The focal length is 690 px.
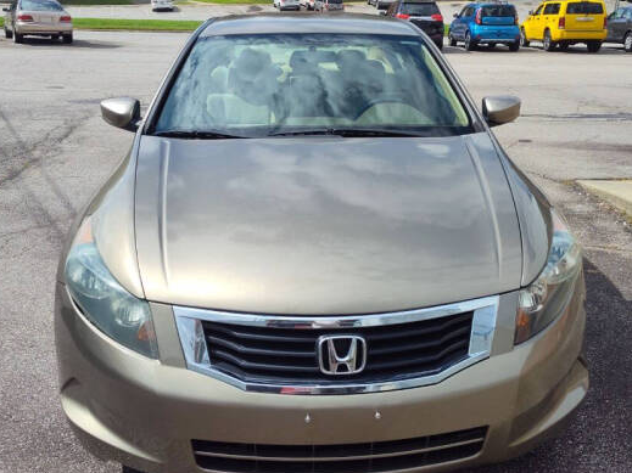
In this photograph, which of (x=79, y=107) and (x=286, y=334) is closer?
(x=286, y=334)

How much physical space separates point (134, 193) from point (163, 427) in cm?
97

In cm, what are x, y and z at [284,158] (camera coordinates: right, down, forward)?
(-14, -34, 296)

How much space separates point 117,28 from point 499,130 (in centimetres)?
2695

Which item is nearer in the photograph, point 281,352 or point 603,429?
point 281,352

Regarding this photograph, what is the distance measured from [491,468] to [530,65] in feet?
59.9

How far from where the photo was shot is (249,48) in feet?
12.7

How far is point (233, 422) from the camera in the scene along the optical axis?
2.11 metres

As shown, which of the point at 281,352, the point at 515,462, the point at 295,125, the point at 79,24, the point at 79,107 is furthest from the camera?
the point at 79,24

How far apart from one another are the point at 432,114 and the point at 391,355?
1707 mm

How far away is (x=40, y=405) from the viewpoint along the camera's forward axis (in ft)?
10.3

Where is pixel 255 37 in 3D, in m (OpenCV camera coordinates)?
(-0.35, -1.16, 3.94)

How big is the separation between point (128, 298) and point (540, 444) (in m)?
1.45

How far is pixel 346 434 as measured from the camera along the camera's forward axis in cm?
210

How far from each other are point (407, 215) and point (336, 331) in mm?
611

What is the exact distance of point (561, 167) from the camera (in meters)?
7.45

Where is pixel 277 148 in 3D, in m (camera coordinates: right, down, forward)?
(-0.17, -0.39, 3.06)

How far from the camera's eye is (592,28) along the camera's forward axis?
24.0 m

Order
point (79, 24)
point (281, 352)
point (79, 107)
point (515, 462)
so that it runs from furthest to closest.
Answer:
point (79, 24), point (79, 107), point (515, 462), point (281, 352)

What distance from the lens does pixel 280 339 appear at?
2.13 meters

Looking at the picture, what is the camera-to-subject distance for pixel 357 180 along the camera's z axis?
9.05 ft

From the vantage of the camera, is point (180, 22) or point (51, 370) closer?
point (51, 370)

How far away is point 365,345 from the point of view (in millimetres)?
2115
